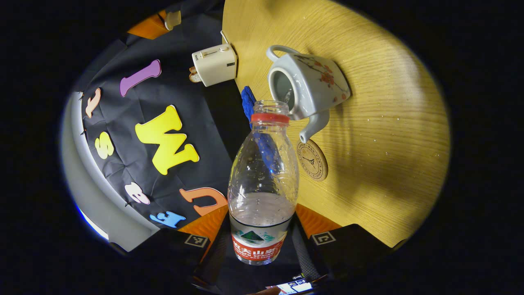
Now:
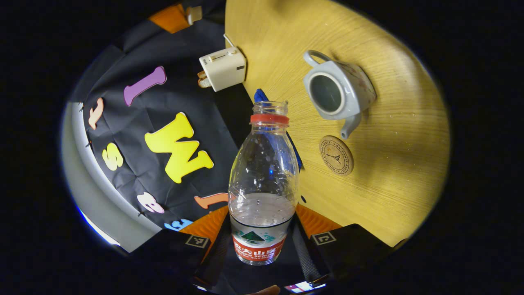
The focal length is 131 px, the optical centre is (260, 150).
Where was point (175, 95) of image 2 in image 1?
[167, 88]
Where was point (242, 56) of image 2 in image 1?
[233, 53]
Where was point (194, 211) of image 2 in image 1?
[178, 204]
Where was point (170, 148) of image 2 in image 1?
[158, 140]
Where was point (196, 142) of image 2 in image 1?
[184, 135]
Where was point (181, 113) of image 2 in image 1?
[172, 106]
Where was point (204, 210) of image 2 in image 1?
[188, 204]
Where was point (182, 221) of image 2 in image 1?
[167, 213]
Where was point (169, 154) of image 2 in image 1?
[157, 145]
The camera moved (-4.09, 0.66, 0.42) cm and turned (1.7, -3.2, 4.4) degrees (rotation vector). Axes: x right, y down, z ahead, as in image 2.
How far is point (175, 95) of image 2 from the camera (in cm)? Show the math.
Same point in image 1: (167, 88)
Lens distortion: too large to triangulate
Depth by eye ≈ 47.9 cm
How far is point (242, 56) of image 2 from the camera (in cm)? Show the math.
Same point in image 1: (233, 53)
Lens distortion: too large to triangulate
Depth by eye ≈ 31.9 cm
